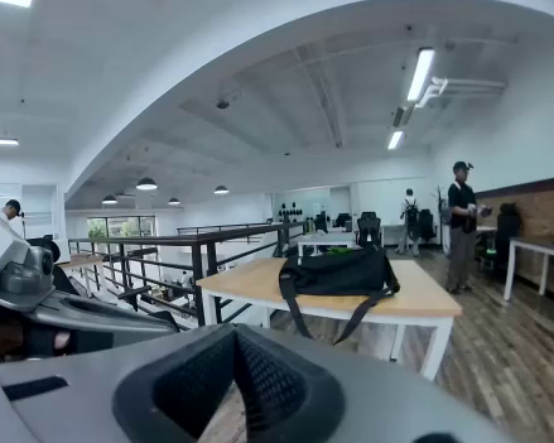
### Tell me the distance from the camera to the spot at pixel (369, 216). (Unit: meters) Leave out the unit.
4.26

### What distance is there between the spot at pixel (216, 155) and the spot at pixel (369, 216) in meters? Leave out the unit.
4.88

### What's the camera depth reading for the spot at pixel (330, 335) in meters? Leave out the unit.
1.63

